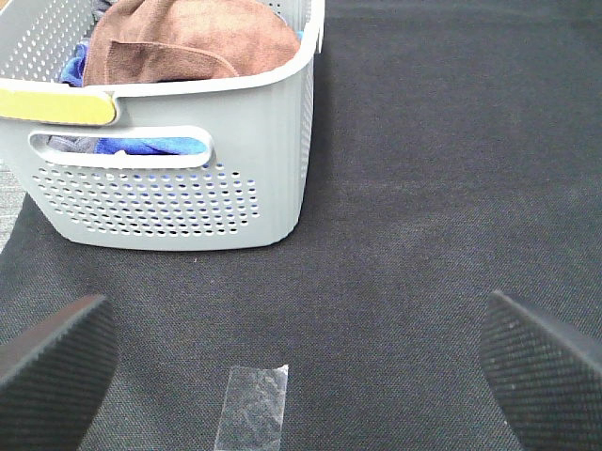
the blue cloth seen at <155, 145> lateral position vs fingertips - Left 11.4cm
TCP aim correction toward the brown towel seen at <183, 38> - Left 10.8cm and up 6.3cm
sideways alignment to the grey perforated basket seen at <188, 203> - Left 8.2cm
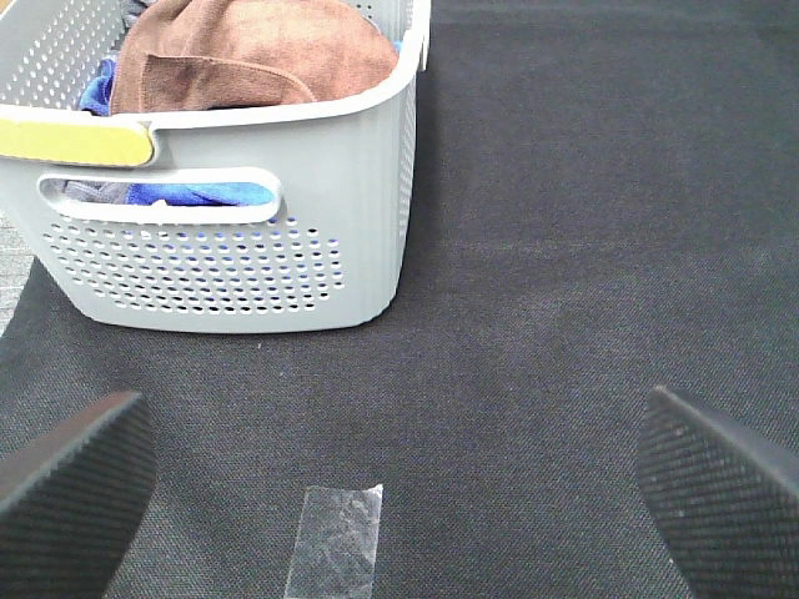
the grey perforated basket seen at <226, 256> lateral position vs fingertips - Left 9.2cm
TCP aim correction toward the brown plush towel seen at <249, 49> - Left 10.4cm and up 6.4cm
sideways alignment to the yellow label seen at <74, 135> - Left 13.5cm
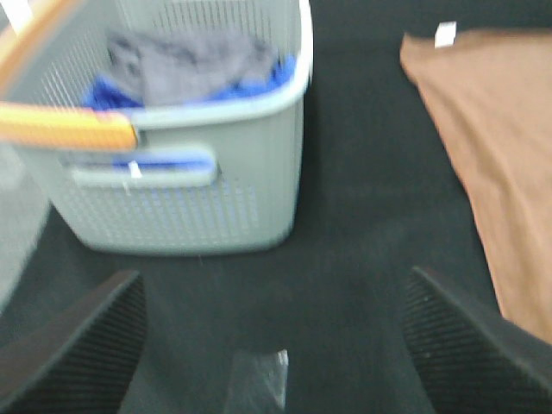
the basket seen at <173, 172> lateral position vs fingertips - Left 7.5cm
